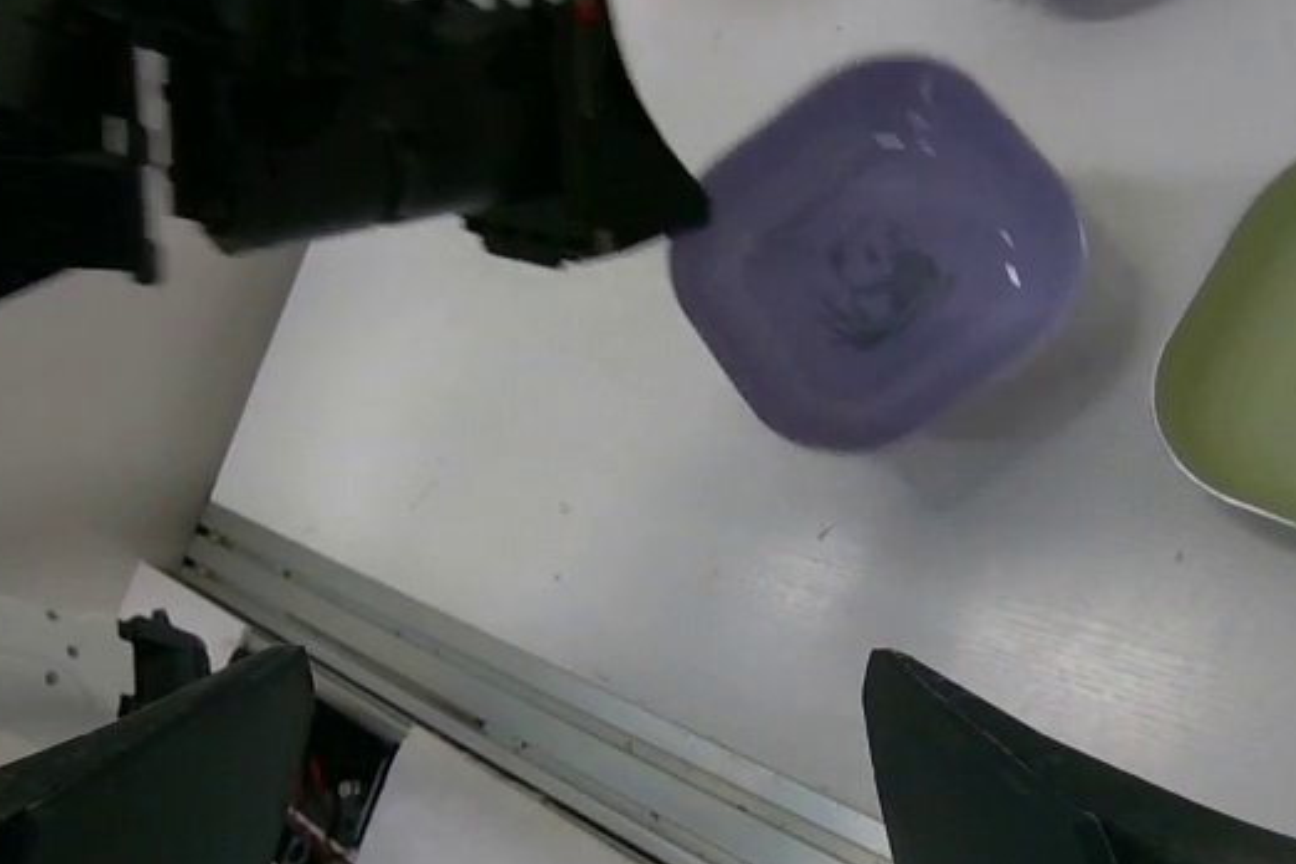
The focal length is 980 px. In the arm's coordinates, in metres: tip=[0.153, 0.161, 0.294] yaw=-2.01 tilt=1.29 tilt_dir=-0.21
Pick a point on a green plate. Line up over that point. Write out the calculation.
Green plate: at (1274, 381)
Spot straight below the gripper: (1076, 804)
Offset right in the image ≈ 0.089 m
Offset up in the image ≈ 0.145 m
Image right, in the arm's axes = (cos(yaw), sin(yaw)) = (cos(-2.01), sin(-2.01)) = (-0.425, -0.905)
Image up, in the arm's axes = (-sin(yaw), cos(yaw)) = (0.905, -0.425)
Move = offset right × image right + offset up × image up = 0.089 × (-0.425, -0.905) + 0.145 × (0.905, -0.425) = (0.093, -0.142) m
Target = tip + move = (0.153, 0.161) + (0.093, -0.142) = (0.246, 0.019) m
Length of the move = √(0.093² + (-0.142)²) = 0.170 m
Already lined up (within 0.02 m)? 0.170 ≥ 0.02, so no
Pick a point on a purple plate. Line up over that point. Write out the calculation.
Purple plate: at (887, 256)
Spot straight below the gripper: (1076, 804)
Offset right in the image ≈ -0.032 m
Offset up in the image ≈ 0.223 m
Image right, in the arm's axes = (cos(yaw), sin(yaw)) = (cos(-2.01), sin(-2.01)) = (-0.425, -0.905)
Image up, in the arm's axes = (-sin(yaw), cos(yaw)) = (0.905, -0.425)
Move = offset right × image right + offset up × image up = -0.032 × (-0.425, -0.905) + 0.223 × (0.905, -0.425) = (0.215, -0.066) m
Target = tip + move = (0.153, 0.161) + (0.215, -0.066) = (0.368, 0.095) m
Length of the move = √(0.215² + (-0.066)²) = 0.225 m
Already lined up (within 0.02 m)? 0.225 ≥ 0.02, so no
